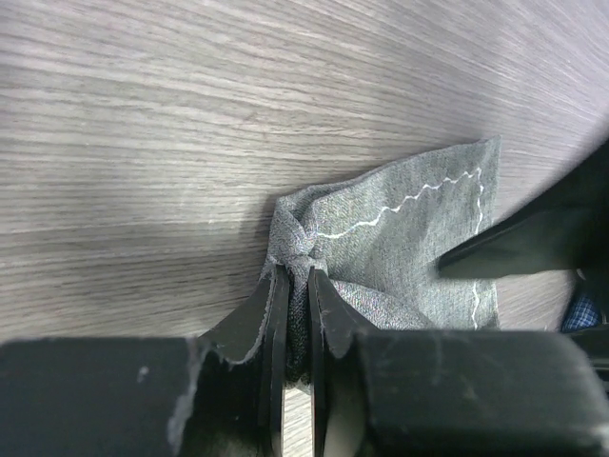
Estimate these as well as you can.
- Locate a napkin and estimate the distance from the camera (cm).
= (410, 239), 22.1 centimeters
